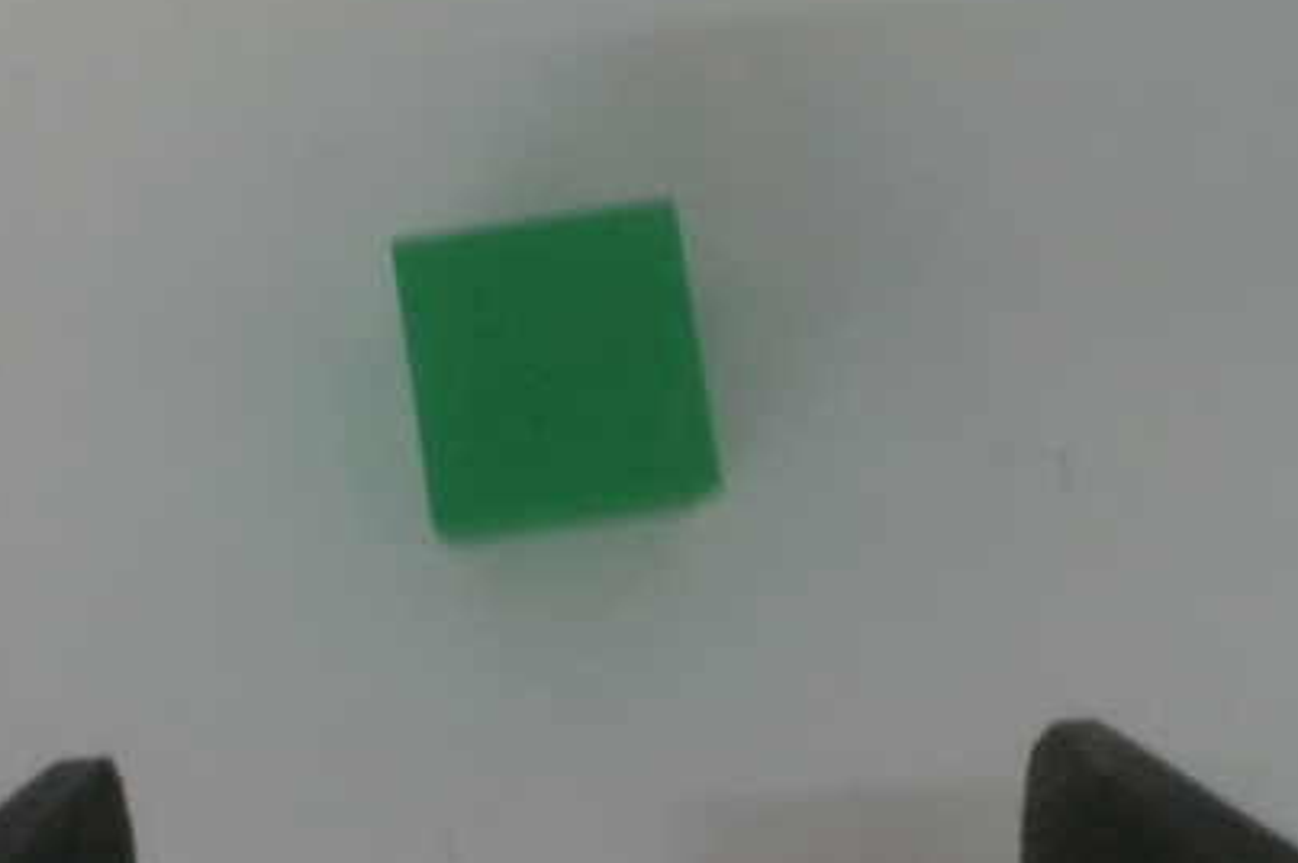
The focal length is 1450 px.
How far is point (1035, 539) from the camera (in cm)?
29.7
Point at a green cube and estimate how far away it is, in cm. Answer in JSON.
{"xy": [545, 307], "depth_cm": 25.5}
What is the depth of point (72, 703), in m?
0.29
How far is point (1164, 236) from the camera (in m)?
0.30
